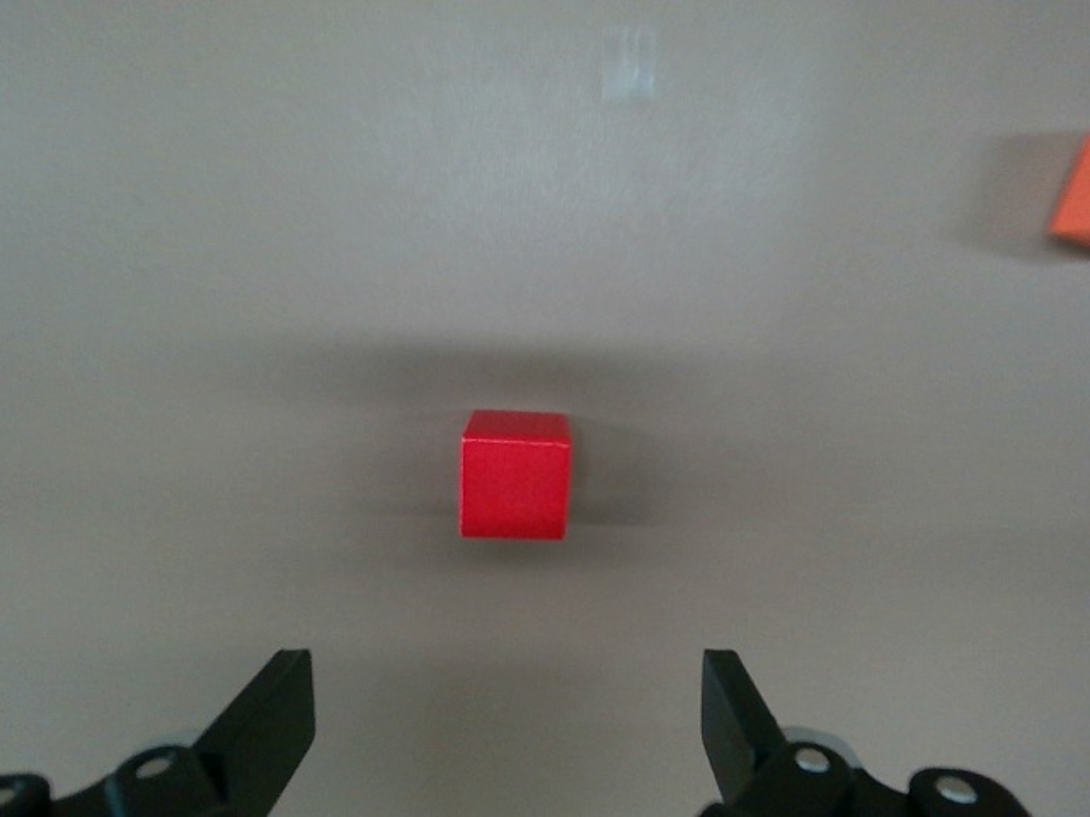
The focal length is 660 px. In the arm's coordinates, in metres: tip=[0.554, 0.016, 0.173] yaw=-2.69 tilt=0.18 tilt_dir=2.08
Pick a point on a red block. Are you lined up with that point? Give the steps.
Red block: at (513, 477)
Spot straight below the gripper: (522, 476)
Gap right in the image ~ -0.004 m
Gap up in the image ~ 0.000 m
Image right, in the arm's axes = (cos(yaw), sin(yaw)) = (cos(-2.69), sin(-2.69)) = (-0.900, -0.436)
Image up, in the arm's axes = (-sin(yaw), cos(yaw)) = (0.436, -0.900)
Move = gap right * image right + gap up * image up = -0.004 * (-0.900, -0.436) + 0.000 * (0.436, -0.900) = (0.004, 0.002) m
Goal = tip + move = (0.554, 0.016) + (0.004, 0.002) = (0.558, 0.018) m
Length of the move = sqrt(0.004**2 + 0.002**2) = 0.004 m
Lined up (within 0.02 m)? 0.004 < 0.02, so yes
